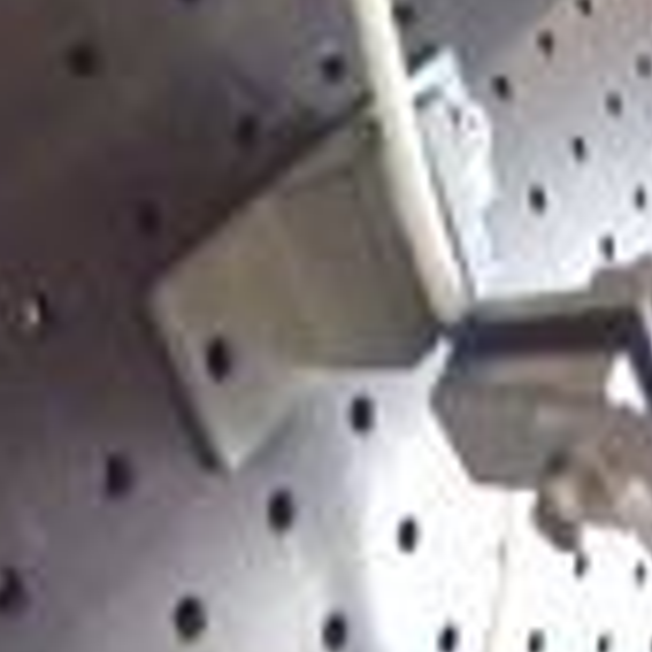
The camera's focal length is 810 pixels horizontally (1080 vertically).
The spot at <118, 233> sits 13.5 cm from the camera.
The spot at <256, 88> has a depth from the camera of 15.3 cm.
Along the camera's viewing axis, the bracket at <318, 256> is 14.6 cm out.
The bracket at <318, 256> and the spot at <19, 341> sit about 5.4 cm from each other.
